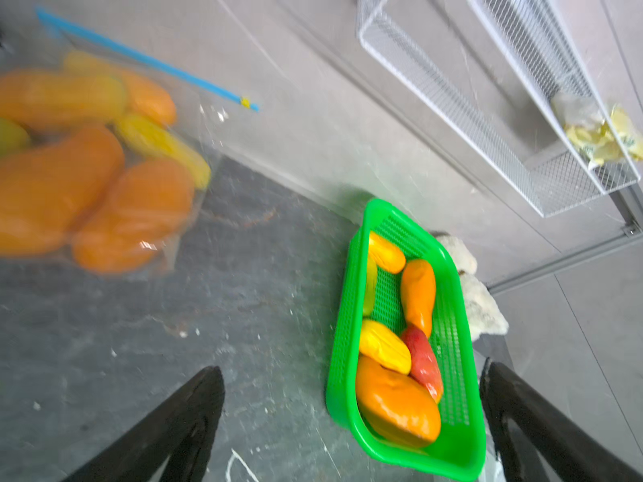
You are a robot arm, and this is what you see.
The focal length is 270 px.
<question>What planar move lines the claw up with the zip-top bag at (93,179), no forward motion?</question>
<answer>About 23.5 cm to the left and 1.6 cm up.</answer>
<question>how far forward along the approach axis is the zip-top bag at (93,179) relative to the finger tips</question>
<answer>The zip-top bag at (93,179): 17.5 cm.</answer>
